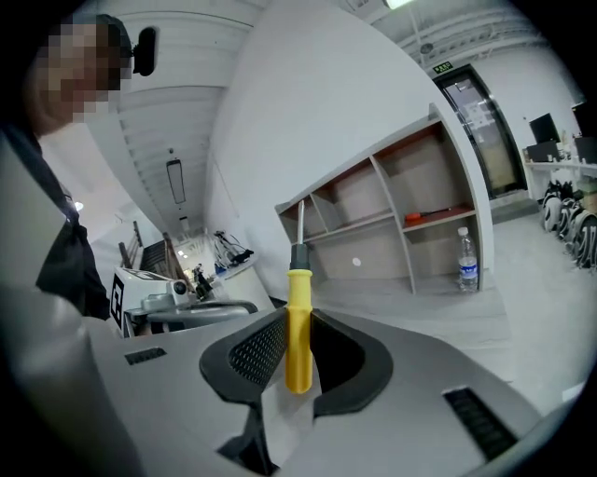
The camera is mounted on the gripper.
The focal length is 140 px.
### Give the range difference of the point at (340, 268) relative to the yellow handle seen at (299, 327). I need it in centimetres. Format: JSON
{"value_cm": 74.2}

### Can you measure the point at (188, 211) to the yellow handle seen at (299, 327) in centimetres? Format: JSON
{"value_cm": 416.7}

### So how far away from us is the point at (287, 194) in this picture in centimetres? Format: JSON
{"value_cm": 91.0}

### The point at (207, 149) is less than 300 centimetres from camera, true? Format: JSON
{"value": true}

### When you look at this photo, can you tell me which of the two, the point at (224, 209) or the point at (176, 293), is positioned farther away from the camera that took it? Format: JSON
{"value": "point at (224, 209)"}

